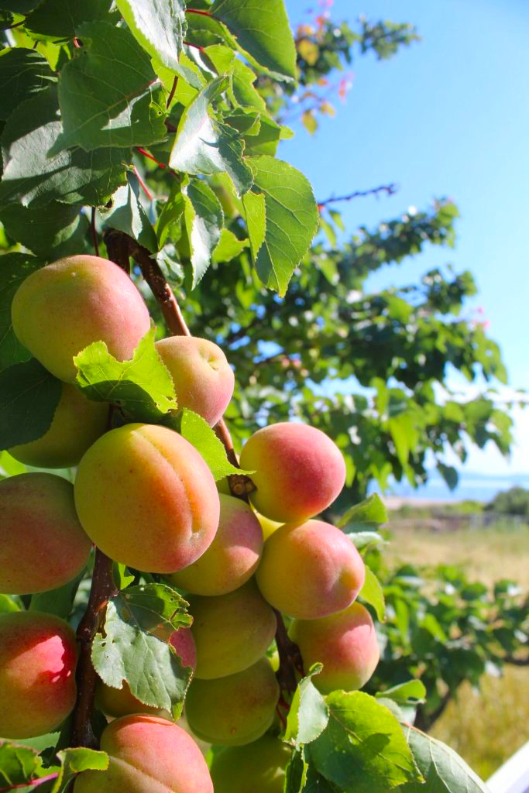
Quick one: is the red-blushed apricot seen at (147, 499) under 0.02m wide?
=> nope
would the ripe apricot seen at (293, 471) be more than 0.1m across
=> nope
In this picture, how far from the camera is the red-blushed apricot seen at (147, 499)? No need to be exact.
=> 0.28m
